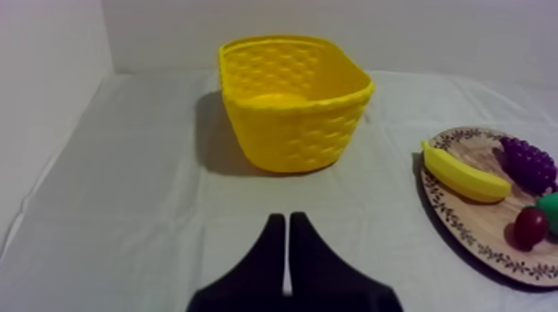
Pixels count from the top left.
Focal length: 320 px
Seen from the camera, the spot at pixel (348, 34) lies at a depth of 63.9 cm.
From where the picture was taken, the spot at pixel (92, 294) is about 27.3 cm away.
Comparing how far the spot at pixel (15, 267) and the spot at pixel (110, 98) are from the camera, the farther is the spot at pixel (110, 98).
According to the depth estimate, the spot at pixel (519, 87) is 68.9 cm from the camera.
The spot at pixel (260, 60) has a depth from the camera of 53.2 cm.
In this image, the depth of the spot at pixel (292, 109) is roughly 34.1 cm.
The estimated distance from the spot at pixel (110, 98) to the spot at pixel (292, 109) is 43.5 cm.
